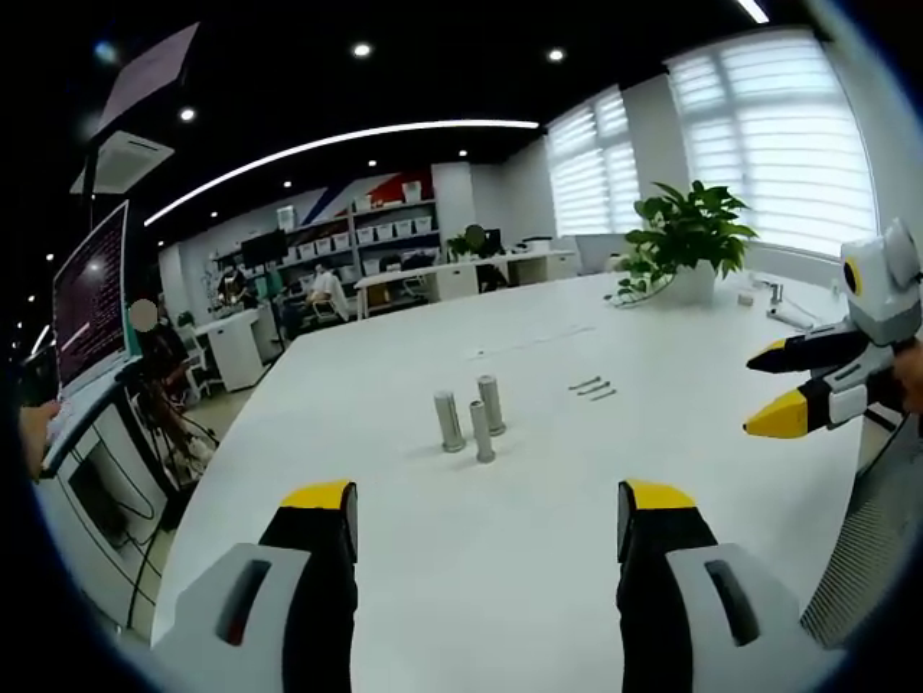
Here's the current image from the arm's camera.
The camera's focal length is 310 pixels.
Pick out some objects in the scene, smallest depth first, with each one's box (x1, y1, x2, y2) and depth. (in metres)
silver metal cylinder: [470, 400, 495, 462]; 0.273 m
white desk: [153, 274, 860, 693]; 0.282 m
silver metal cylinder: [434, 391, 466, 452]; 0.305 m
silver metal cylinder: [477, 375, 506, 436]; 0.308 m
green potted plant: [617, 180, 757, 303]; 0.636 m
white desk: [195, 309, 267, 391]; 2.420 m
black computer monitor: [241, 230, 288, 269]; 2.886 m
white desk: [356, 250, 577, 321]; 2.958 m
white window blind: [548, 88, 640, 235]; 3.229 m
white storage bin: [332, 232, 350, 251]; 4.564 m
white storage bin: [356, 227, 375, 245]; 4.645 m
white storage bin: [402, 180, 421, 204]; 4.747 m
white storage bin: [414, 217, 433, 234]; 4.932 m

